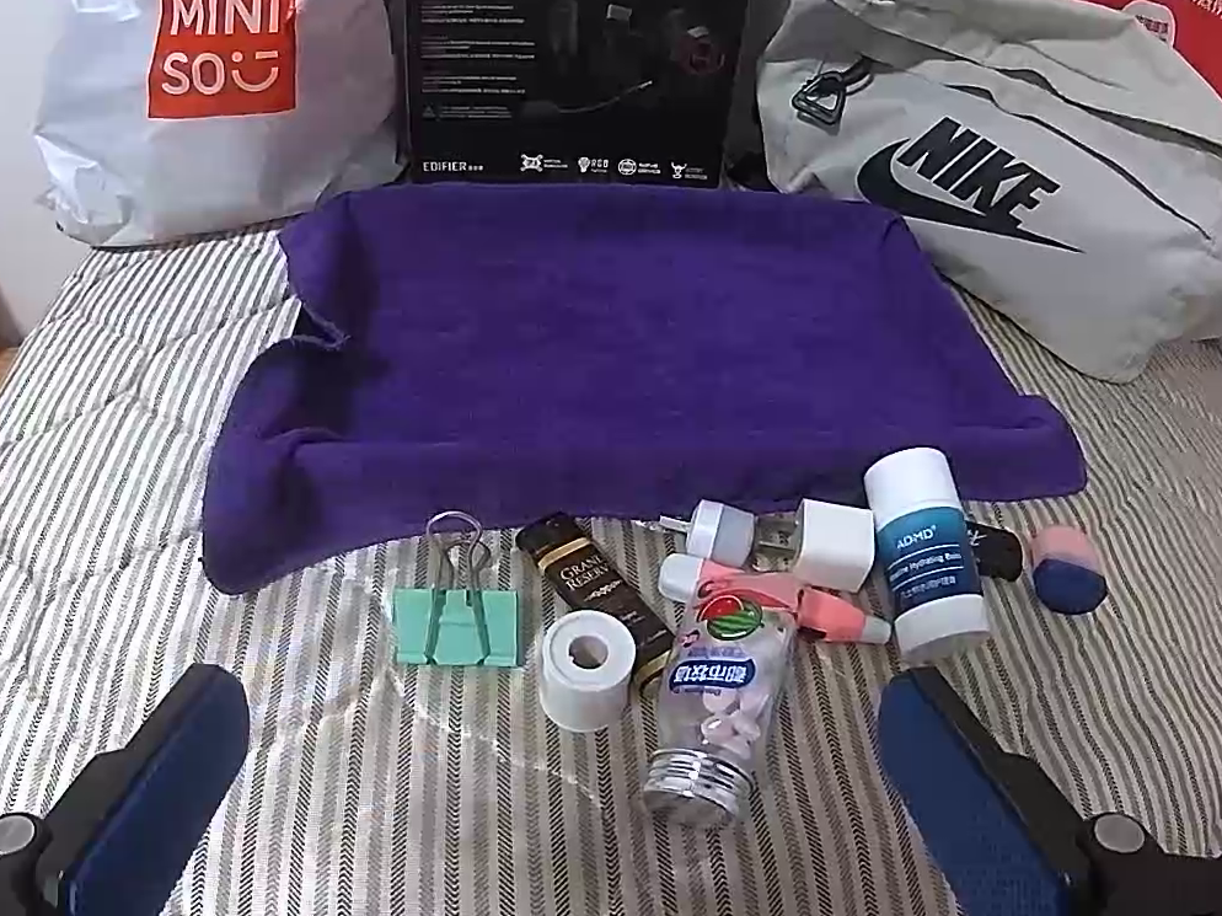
If someone pokes the right side of the pink-and-blue sponge from the camera's perspective, does it slide closer or farther with respect to the white tape roll?
closer
On a slide of this picture viewed from its reverse side, which way from the dark sachet at x=583, y=579 is the pink-and-blue sponge, left or right?
left
Does a leftward nudge carry the white charger plug away from the centre or toward the centre of the image?
toward the centre
To make the white charger plug bump the green binder clip by a sideways shove, should the shove go rightward or leftward, as the camera sees it?
leftward
